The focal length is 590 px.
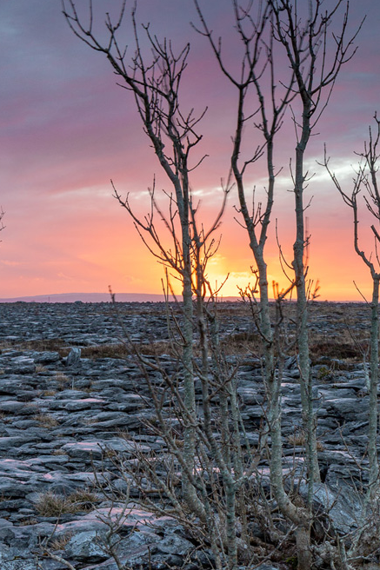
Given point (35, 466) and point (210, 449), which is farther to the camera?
point (35, 466)

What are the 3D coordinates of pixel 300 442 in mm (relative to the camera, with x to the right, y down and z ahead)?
(1809, 2599, 9534)

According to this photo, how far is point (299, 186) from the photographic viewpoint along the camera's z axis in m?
4.63

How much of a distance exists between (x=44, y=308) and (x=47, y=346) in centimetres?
3591

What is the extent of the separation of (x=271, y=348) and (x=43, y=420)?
8.40m

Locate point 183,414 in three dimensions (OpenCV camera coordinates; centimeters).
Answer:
(-4, 96, 432)

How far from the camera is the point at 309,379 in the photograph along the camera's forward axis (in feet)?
15.7

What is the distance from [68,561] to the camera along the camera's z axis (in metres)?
4.90

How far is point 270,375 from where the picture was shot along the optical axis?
4638 millimetres

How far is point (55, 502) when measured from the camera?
22.4ft

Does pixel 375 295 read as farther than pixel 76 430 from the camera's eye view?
No

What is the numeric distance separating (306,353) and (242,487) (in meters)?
1.53

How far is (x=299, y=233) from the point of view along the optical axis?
4704mm

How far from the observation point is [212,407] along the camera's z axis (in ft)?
31.6

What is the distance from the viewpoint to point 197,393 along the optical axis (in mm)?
14646

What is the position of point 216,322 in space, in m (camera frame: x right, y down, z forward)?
(0.19, 0.28, 4.18)

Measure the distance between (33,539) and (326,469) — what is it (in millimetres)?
4097

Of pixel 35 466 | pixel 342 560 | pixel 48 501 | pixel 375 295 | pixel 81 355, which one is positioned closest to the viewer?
pixel 342 560

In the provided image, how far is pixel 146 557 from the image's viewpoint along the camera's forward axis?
5.07 metres

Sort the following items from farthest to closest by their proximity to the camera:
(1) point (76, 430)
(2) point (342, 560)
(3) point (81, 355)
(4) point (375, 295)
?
(3) point (81, 355), (1) point (76, 430), (4) point (375, 295), (2) point (342, 560)

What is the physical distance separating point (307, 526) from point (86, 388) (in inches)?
460

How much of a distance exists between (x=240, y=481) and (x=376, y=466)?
4.33 feet

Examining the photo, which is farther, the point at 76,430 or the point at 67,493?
the point at 76,430
